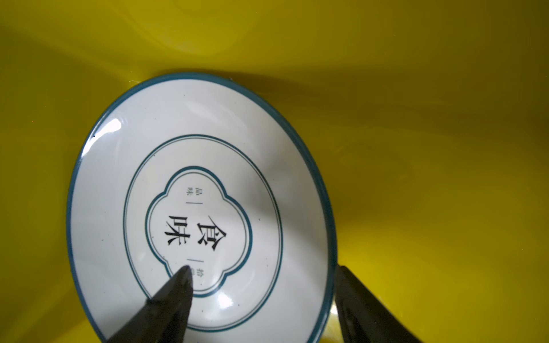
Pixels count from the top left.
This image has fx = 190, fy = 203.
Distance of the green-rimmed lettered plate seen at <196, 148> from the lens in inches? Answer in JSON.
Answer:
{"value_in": 5.4}
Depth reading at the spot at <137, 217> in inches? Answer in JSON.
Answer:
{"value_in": 6.0}
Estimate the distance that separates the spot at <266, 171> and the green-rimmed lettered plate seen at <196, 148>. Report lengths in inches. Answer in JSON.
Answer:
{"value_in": 2.1}
